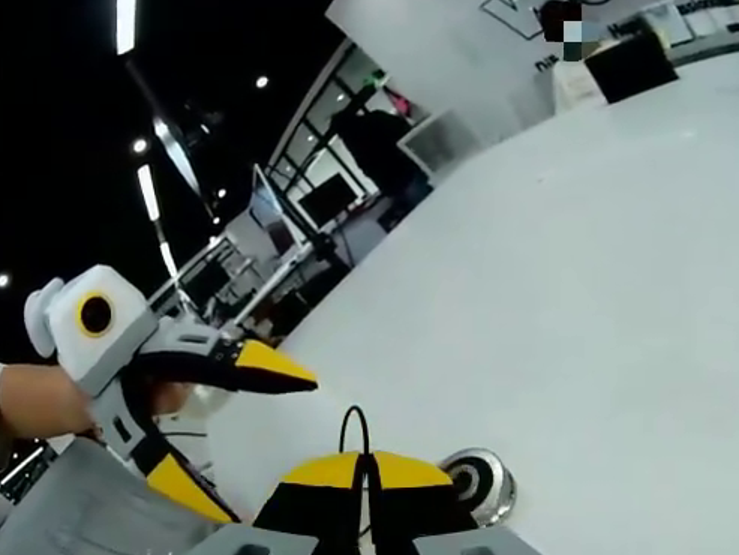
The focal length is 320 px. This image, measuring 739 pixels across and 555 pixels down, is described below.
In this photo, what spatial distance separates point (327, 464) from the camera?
0.274 ft

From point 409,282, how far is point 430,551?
409 millimetres

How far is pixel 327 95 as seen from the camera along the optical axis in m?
3.35

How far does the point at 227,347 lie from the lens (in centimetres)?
17.2

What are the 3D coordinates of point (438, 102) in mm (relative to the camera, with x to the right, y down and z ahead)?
(558, -1423, 2263)

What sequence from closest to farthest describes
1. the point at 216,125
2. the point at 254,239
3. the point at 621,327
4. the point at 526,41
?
the point at 621,327, the point at 216,125, the point at 526,41, the point at 254,239

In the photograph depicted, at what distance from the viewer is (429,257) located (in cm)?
48.3

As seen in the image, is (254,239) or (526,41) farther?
(254,239)

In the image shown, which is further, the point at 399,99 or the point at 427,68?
the point at 399,99

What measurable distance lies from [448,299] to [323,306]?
1.318 feet

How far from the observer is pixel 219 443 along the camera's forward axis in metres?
0.40

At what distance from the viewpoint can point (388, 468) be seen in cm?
8.2

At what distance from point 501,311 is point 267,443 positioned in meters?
0.28

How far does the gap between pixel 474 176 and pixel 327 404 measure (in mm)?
709

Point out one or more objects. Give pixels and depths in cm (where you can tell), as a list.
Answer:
- ring (353, 437)
- wheel (478, 483): 11.1 cm

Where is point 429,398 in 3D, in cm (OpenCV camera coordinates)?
(4.4, 8.7, 21.5)

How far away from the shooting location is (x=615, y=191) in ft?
0.83

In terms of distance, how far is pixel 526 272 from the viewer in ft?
0.87
